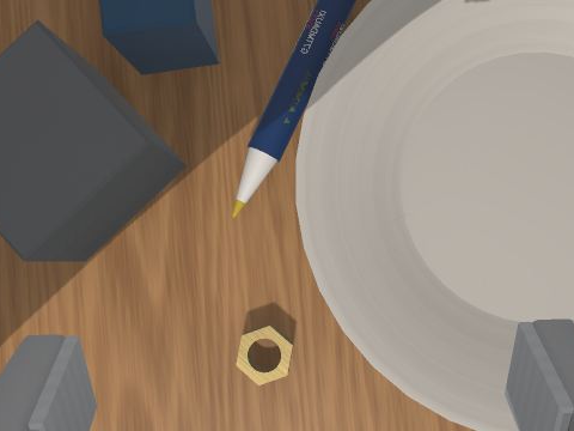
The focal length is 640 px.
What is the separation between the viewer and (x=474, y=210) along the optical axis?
0.243 metres

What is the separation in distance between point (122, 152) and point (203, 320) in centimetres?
8.0

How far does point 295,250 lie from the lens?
250mm

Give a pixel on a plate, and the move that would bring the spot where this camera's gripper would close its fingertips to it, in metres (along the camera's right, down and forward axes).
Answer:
(499,192), offset (0.078, -0.033, 0.138)

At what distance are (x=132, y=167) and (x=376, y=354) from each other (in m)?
0.104

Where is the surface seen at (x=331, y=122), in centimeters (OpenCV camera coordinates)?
(1.6, -3.4, 23.3)

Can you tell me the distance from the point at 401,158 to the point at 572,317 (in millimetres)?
87

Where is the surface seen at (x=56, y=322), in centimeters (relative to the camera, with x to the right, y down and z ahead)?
(-9.0, 4.2, 25.3)

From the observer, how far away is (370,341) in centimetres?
22.4

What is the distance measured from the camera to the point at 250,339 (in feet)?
0.781

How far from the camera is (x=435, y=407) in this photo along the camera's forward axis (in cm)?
22.0

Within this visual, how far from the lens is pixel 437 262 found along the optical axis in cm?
24.2

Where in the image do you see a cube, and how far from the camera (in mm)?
[49,150], 202 mm

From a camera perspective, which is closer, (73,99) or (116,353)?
(73,99)

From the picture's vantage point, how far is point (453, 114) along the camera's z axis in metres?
0.246

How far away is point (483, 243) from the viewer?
24.2cm

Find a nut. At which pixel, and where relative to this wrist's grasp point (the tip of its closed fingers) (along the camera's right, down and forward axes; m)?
(256, 370), offset (-0.013, 0.033, 0.133)

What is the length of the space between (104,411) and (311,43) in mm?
161

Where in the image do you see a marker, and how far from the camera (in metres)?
[292, 93], 0.240 metres

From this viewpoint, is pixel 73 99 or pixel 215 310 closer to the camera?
pixel 73 99
